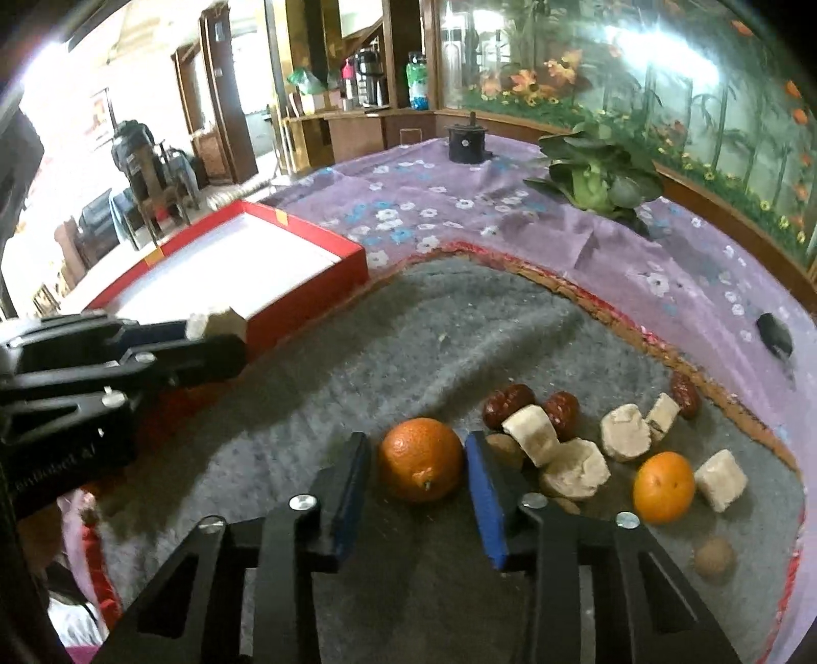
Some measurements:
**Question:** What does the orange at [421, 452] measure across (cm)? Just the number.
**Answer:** 3.2

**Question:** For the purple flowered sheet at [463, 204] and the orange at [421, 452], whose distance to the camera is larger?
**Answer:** purple flowered sheet

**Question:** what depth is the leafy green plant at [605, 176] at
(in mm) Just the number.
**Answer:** 250

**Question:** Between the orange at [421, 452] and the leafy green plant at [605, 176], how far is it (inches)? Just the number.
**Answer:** 13.5

